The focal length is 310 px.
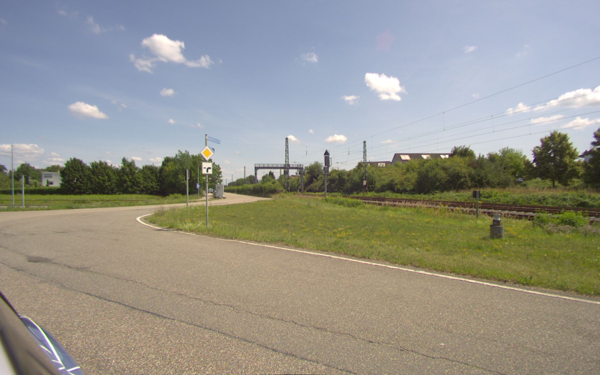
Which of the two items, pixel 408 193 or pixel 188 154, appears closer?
pixel 408 193

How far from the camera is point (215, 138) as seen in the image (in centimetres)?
1178

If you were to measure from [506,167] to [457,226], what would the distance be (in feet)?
146

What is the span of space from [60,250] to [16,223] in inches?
345

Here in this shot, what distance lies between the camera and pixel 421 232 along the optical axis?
11481 millimetres

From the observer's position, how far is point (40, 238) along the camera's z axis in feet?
29.7

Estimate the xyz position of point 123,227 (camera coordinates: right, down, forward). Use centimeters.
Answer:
(-642, 149, 1168)

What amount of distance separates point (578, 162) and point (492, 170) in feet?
38.7

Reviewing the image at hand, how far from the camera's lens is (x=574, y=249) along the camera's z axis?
25.9 feet

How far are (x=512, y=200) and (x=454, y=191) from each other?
37.4 ft

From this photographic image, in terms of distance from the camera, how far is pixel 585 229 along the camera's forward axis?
1151 centimetres

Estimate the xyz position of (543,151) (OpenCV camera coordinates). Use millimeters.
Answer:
(32146, -4376, 40432)

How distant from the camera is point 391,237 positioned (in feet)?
30.6

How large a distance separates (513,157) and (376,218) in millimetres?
53845

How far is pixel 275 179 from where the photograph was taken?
60.6m

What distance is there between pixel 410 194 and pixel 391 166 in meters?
27.3

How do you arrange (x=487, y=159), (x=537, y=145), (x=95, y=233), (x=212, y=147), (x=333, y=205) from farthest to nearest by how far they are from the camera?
(x=487, y=159) → (x=537, y=145) → (x=333, y=205) → (x=212, y=147) → (x=95, y=233)

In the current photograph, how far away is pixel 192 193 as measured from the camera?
6572cm

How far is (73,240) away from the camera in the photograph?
864 centimetres

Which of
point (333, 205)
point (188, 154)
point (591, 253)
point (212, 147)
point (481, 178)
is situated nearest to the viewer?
point (591, 253)

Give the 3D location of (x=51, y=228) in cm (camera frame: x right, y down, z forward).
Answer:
(-891, 150, 1138)

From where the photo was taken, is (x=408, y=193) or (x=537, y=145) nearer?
(x=537, y=145)
